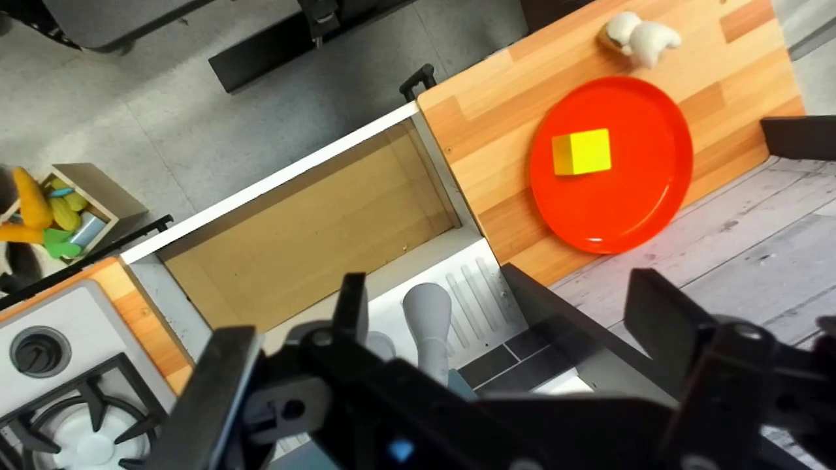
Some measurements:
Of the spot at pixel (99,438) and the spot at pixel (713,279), the spot at pixel (713,279) is higher.
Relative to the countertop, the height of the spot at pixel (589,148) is 34 millimeters.
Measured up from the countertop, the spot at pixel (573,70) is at 0 millimeters.
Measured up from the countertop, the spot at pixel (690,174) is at 23 millimeters.
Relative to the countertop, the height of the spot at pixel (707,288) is 136 millimeters.
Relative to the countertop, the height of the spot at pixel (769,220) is 95 millimeters.
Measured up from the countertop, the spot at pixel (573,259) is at 0 millimeters.
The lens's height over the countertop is 480 millimeters.
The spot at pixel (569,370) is 103 millimeters above the countertop.
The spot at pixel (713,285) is 136 millimeters above the countertop.
